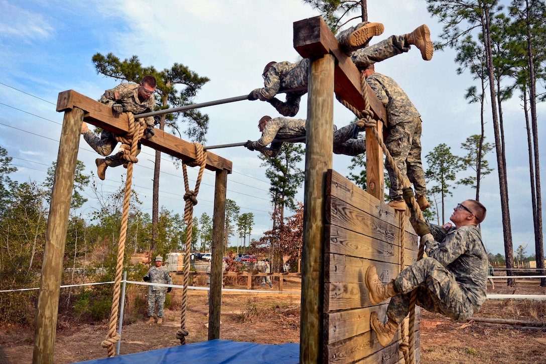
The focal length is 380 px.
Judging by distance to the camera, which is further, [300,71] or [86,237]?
[86,237]

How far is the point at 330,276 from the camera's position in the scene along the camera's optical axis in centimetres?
201

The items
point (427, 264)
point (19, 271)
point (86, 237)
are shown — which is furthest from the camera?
point (86, 237)

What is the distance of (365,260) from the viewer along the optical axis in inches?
99.4

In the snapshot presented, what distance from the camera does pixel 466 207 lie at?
2.84m

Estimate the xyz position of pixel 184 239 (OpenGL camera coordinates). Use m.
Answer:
(-8.78, -5.72, -37.22)

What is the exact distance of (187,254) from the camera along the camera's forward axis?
4.03m

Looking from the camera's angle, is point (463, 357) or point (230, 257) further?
point (230, 257)

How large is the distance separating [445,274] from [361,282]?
0.57 m

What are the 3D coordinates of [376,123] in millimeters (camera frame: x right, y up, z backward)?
(895, 507, -3244)

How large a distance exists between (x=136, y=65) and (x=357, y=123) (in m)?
18.1

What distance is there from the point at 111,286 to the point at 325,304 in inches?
360

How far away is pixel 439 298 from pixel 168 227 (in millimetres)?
11653

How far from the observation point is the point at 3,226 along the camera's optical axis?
8820 millimetres

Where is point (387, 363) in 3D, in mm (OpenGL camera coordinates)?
(876, -1395, -2883)

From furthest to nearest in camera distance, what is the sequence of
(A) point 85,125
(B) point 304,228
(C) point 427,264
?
(A) point 85,125 → (C) point 427,264 → (B) point 304,228

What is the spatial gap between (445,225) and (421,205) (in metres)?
0.70

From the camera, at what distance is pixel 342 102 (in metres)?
3.10

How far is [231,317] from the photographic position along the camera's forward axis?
34.6ft

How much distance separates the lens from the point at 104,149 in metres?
3.84

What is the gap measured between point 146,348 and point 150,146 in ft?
16.4

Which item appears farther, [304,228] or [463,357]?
[463,357]

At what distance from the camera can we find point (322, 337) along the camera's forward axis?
1.98m
